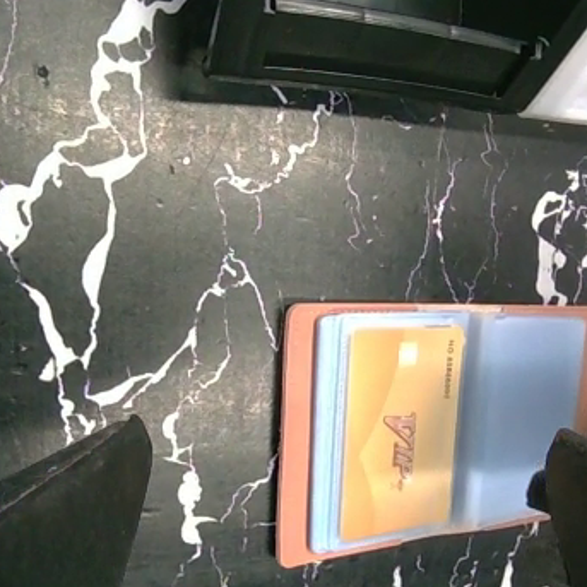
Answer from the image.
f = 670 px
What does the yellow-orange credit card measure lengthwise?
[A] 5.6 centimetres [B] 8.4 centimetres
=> B
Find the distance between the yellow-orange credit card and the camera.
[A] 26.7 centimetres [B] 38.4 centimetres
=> A
